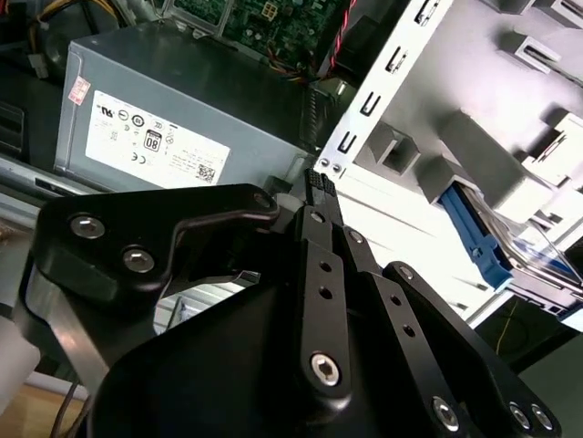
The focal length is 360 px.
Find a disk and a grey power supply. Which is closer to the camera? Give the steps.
Disk: pixel (483, 246), depth ≈ 26.9 cm
Grey power supply: pixel (173, 138), depth ≈ 20.4 cm
Compare the depths: 20.4 < 26.9
Closer: grey power supply
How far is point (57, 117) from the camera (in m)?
0.291
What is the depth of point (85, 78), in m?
0.188
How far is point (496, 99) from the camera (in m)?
0.327
